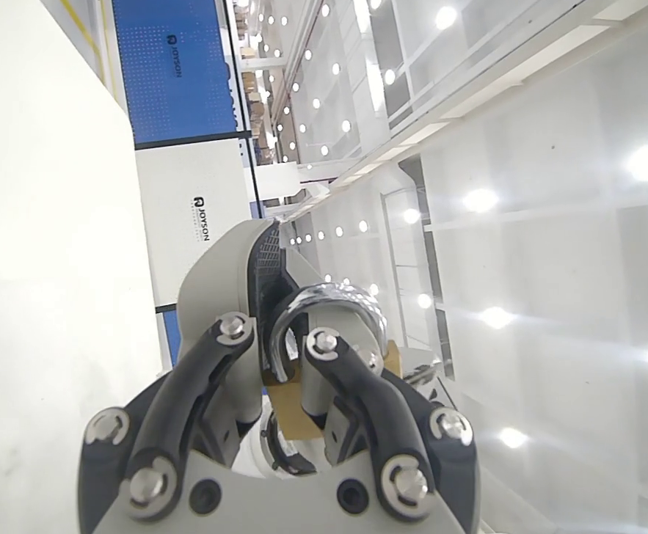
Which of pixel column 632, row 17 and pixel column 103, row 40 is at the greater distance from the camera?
pixel column 632, row 17
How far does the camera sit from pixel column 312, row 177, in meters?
8.86
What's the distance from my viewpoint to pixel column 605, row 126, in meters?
4.65
